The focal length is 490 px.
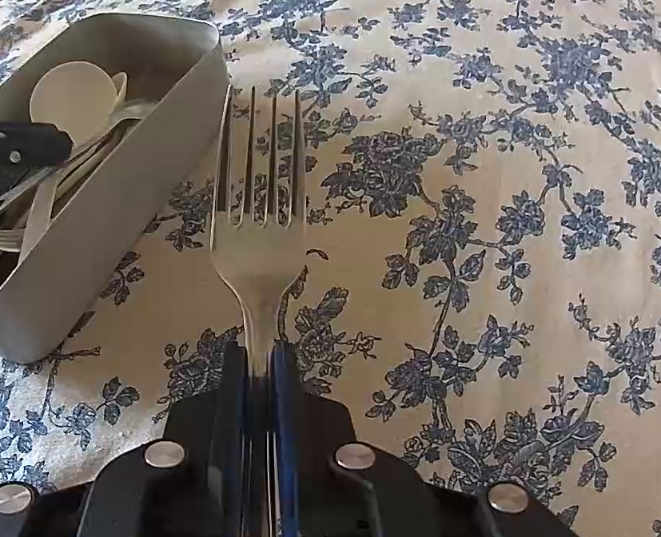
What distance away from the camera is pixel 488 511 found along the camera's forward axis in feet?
0.230

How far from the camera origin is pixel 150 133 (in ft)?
0.699

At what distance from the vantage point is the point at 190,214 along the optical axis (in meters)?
0.244

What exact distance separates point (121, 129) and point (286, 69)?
11.8 centimetres

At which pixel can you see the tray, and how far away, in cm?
(133,210), 22.3 cm

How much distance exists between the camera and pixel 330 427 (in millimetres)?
95

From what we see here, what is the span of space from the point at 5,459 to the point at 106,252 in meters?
0.110

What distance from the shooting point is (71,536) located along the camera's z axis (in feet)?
0.203

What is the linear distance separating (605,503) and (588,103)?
0.818 feet

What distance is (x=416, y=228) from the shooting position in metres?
0.239

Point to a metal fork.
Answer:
[258, 248]

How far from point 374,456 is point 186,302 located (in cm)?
15.3

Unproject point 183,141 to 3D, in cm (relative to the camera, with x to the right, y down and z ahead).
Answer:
(-7.5, -6.6, 24.1)

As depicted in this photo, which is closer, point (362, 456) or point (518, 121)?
point (362, 456)

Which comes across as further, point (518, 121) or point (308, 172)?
point (518, 121)

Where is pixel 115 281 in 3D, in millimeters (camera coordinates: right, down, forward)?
(-104, 7, 223)

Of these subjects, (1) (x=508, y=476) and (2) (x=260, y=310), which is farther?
(1) (x=508, y=476)

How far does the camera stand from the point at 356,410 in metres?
0.190

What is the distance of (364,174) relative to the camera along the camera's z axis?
25.6cm
